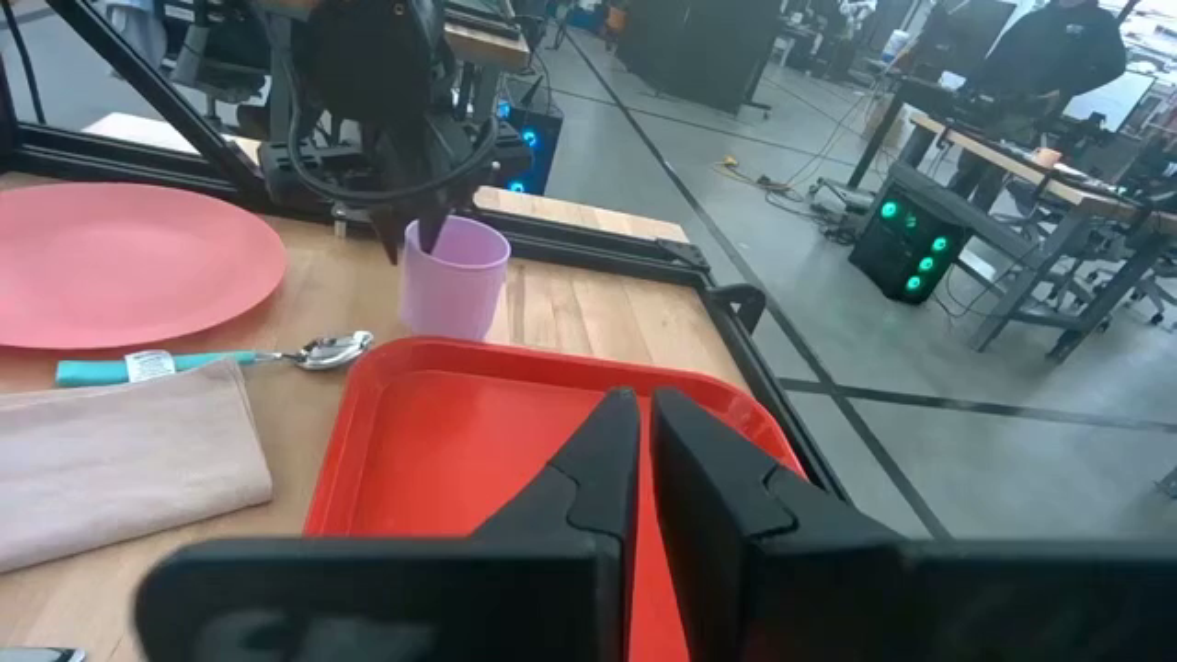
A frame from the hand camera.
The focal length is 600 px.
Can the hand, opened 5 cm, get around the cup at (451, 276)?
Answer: no
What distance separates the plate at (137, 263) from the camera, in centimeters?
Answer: It's about 49.5 cm away.
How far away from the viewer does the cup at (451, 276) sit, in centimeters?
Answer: Approximately 47.0 cm.
